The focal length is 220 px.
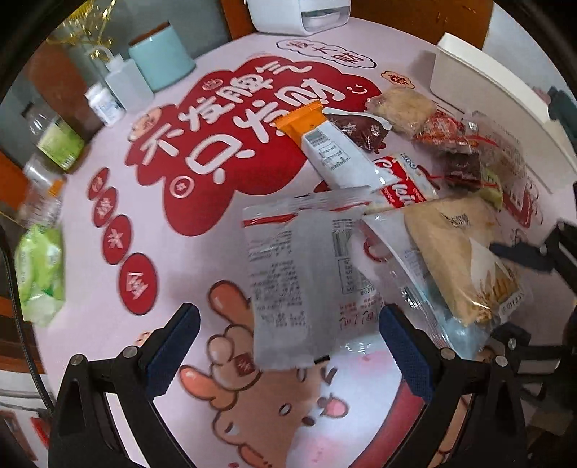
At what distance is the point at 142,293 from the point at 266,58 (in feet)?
1.346

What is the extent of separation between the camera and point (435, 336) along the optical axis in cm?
10.4

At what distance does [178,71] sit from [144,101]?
8.6 centimetres

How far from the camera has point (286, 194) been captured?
18.5 cm

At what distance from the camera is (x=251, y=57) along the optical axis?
30.1 cm

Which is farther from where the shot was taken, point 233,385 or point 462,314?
point 233,385

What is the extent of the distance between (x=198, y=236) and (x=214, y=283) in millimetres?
46

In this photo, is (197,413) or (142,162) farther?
(142,162)

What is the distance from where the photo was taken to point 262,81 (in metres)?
0.258

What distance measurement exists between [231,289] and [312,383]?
0.304ft

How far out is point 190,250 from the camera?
6.98 inches

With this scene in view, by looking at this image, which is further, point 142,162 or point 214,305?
point 142,162

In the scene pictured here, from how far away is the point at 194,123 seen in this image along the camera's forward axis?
0.239m

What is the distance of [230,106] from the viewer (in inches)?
9.55

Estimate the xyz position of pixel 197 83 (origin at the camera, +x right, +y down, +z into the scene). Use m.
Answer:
(-0.154, -0.277, 0.286)

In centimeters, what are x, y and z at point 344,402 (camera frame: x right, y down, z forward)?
(4.2, 11.4, 12.5)

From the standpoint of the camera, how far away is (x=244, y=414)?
128 mm

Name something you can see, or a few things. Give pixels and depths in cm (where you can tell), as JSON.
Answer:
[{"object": "grey-white packet", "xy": [291, 274]}, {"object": "green pack", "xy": [40, 270]}, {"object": "orange-ended packet", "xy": [324, 147], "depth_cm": 17.5}, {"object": "bread bag", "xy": [458, 258]}, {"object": "pale blue canister", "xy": [161, 60]}]
